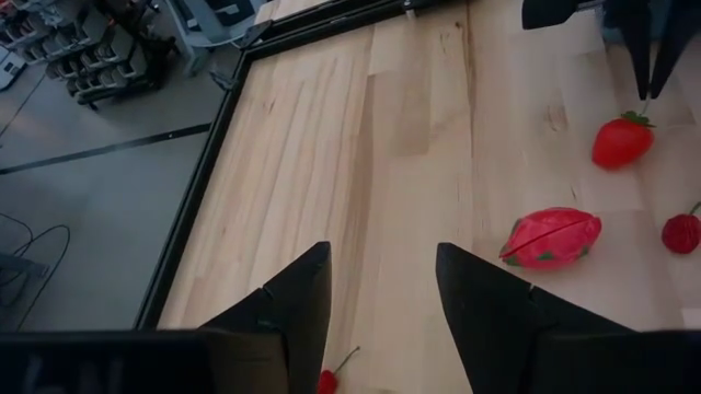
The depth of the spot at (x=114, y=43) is 2.517 metres.
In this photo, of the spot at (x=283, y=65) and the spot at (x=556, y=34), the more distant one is the spot at (x=283, y=65).
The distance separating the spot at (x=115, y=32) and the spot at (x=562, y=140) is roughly 3.128 metres.
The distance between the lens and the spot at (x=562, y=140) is 0.347 metres.
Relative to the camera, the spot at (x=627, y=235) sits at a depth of 0.285 metres.
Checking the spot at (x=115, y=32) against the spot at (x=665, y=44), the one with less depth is the spot at (x=665, y=44).
